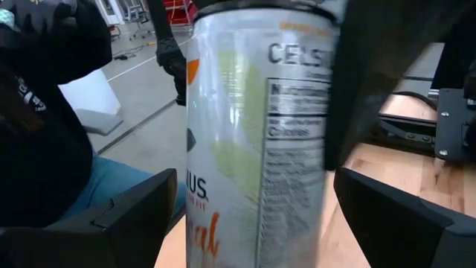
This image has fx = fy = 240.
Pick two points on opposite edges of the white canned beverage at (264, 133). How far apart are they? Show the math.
Actual size: about 4.8 cm
Edge pixels: (188, 133), (324, 134)
Size in the image = sqrt((324 - 188)^2 + (134 - 133)^2) = 136 px
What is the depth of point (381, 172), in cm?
36.9
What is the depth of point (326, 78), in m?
0.073
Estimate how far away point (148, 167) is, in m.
1.722
